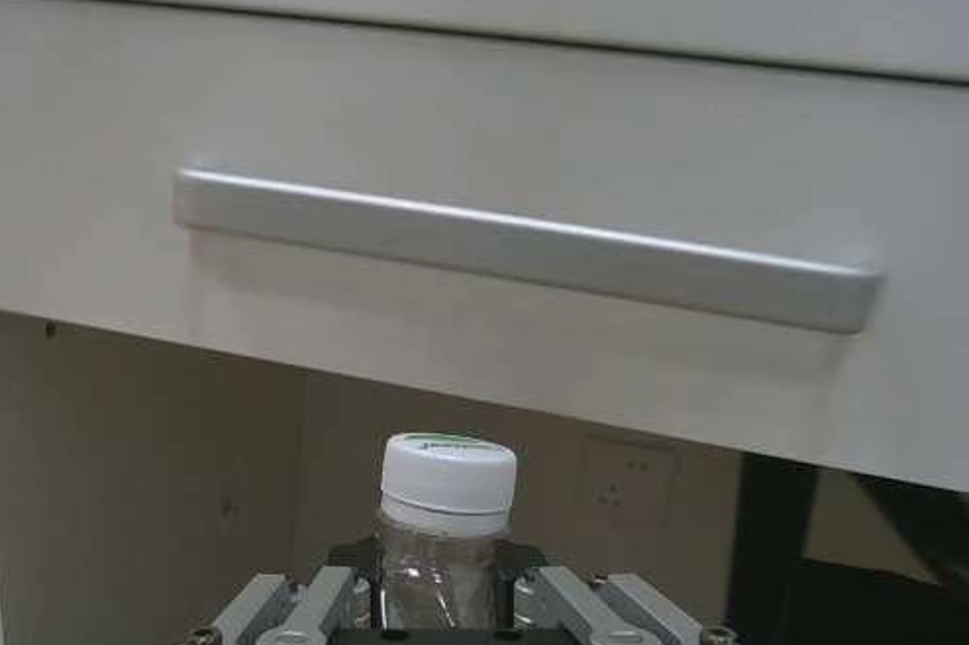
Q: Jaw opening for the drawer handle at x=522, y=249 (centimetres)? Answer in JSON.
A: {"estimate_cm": 2.0}
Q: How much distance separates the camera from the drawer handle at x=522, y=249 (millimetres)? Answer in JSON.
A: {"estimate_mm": 243}
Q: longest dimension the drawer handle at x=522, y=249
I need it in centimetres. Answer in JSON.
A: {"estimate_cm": 22.2}
